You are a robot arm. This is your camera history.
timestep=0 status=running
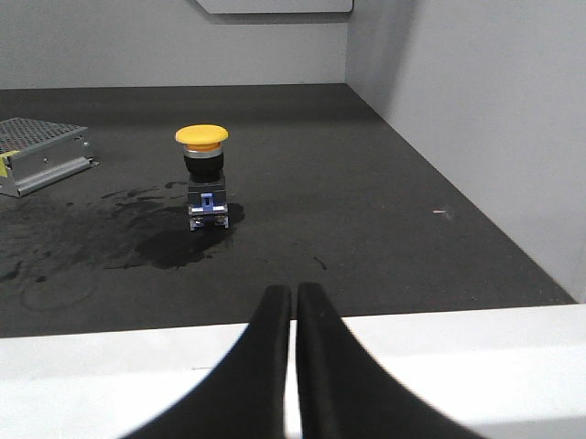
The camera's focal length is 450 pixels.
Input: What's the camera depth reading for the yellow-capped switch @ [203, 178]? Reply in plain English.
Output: The camera is 34.0 cm from the yellow-capped switch @ [203, 178].
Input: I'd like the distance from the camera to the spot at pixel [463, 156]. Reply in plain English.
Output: Its depth is about 41.5 cm.
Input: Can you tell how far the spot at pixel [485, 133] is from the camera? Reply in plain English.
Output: It's roughly 37.4 cm from the lens.
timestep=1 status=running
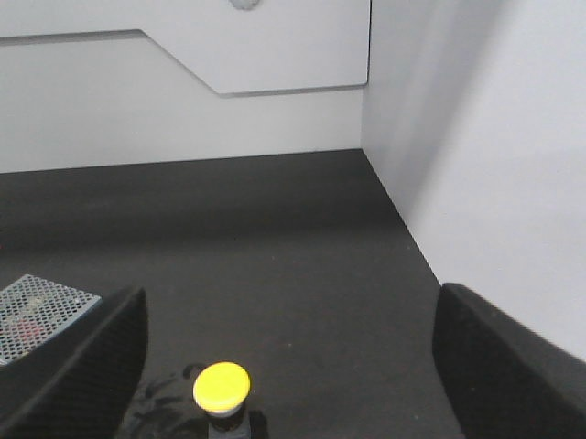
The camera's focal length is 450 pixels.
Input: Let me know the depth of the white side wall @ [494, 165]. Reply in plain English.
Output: Roughly 37.3 cm.
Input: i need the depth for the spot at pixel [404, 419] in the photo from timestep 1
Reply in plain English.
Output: Approximately 36.6 cm.
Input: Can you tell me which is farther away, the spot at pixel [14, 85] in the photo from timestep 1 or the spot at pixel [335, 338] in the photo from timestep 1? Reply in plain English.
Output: The spot at pixel [14, 85] in the photo from timestep 1, it's more distant.
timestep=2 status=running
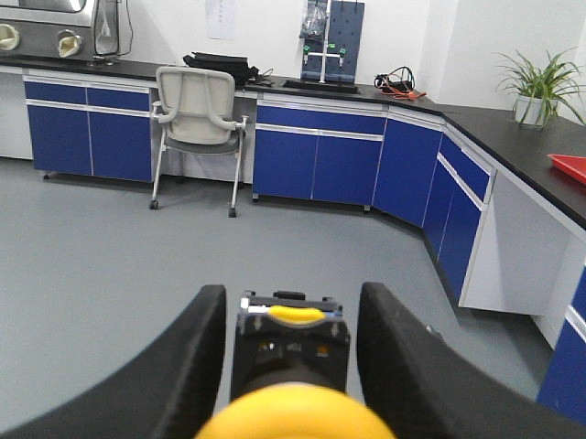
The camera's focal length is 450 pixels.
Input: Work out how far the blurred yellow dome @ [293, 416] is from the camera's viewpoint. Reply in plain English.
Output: The blurred yellow dome @ [293, 416] sits about 7.5 cm away.
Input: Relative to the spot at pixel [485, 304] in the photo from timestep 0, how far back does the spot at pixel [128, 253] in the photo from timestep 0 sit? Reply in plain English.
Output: Roughly 5.3 cm farther from the camera.
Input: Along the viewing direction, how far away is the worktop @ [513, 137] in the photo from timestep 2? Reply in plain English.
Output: The depth is 192.1 cm.
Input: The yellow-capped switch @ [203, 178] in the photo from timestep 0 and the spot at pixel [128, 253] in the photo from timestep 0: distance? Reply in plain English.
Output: Roughly 7.6 cm in a straight line.
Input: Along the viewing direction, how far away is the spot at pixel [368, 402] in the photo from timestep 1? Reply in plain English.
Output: About 38.1 cm.
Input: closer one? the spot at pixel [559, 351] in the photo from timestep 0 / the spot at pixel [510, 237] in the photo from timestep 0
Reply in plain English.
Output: Should be the spot at pixel [559, 351] in the photo from timestep 0.
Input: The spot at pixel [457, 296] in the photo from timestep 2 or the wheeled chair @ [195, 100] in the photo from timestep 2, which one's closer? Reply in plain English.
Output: Looks like the spot at pixel [457, 296] in the photo from timestep 2.
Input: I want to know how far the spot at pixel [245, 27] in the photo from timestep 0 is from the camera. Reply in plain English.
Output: The depth is 85.8 cm.
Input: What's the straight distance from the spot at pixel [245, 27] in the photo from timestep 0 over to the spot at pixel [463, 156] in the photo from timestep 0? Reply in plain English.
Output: 58.3 cm
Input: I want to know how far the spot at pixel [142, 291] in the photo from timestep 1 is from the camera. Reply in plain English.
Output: 11.6 cm.
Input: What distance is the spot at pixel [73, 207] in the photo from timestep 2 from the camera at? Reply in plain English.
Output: The camera is 269.7 cm from the spot at pixel [73, 207] in the photo from timestep 2.
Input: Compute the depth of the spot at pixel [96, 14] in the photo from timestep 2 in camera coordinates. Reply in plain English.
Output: Estimated at 292.5 cm.
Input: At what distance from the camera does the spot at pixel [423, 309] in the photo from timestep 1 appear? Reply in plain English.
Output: Estimated at 47.4 cm.
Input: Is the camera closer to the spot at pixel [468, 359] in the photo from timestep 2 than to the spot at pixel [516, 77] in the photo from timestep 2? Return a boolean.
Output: True
